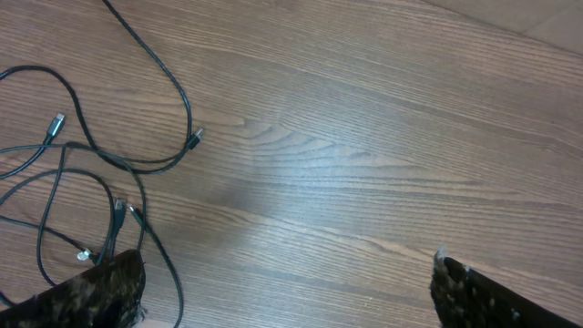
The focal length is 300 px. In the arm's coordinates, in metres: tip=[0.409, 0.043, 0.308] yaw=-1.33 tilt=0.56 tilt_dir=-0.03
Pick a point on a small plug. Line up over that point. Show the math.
Small plug: pixel (57, 123)
Going straight down, the gripper lands at: (253, 206)
Error right in the image ≈ -0.245 m
Error up in the image ≈ 0.104 m
Image right, in the arm's axes = (cos(yaw), sin(yaw)) = (cos(-1.33), sin(-1.33)) = (0.238, -0.971)
Image up, in the arm's axes = (-sin(yaw), cos(yaw)) = (0.971, 0.238)
Move = error right * image right + error up * image up = -0.245 * (0.238, -0.971) + 0.104 * (0.971, 0.238) = (0.043, 0.263) m
Goal = tip + move = (0.409, 0.043) + (0.043, 0.263) = (0.452, 0.306) m
Distance to move = sqrt(0.043^2 + 0.263^2) = 0.266 m
Lined up before moving (within 0.02 m)? 0.266 >= 0.02, so no
